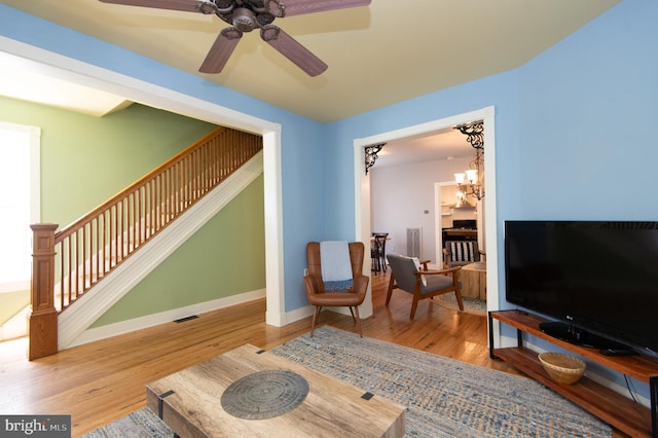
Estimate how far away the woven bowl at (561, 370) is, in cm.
194.0
